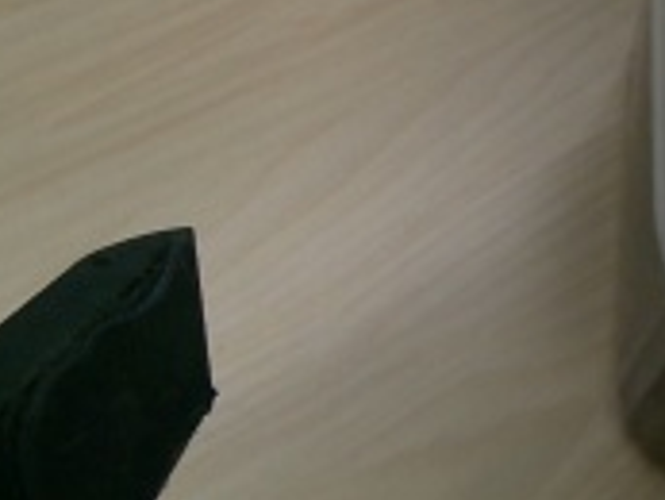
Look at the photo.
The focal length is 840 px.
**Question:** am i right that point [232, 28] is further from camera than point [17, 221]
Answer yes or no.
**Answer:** yes

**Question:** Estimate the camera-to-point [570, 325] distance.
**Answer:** 0.27 m

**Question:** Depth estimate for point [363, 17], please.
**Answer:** 0.34 m

